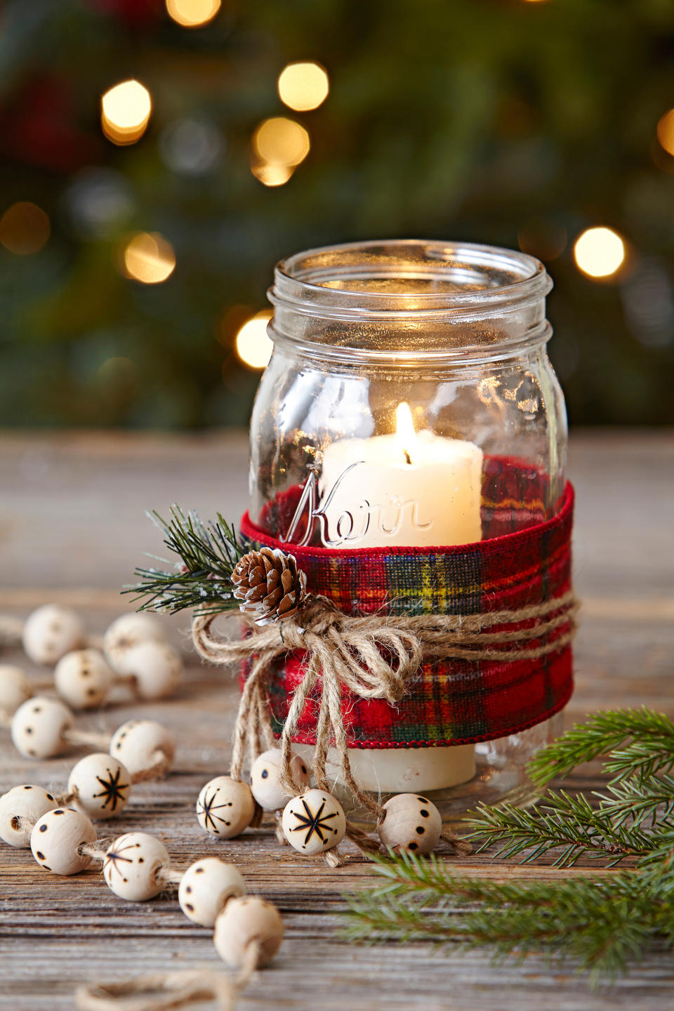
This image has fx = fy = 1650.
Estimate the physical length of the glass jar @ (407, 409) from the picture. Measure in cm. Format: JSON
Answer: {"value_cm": 17.9}
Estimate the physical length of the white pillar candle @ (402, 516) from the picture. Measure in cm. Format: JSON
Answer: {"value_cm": 11.7}
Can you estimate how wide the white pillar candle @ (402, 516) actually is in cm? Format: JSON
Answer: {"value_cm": 4.6}
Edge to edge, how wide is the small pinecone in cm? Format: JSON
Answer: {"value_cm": 2.3}
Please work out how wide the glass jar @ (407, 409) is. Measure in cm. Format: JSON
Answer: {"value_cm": 9.7}
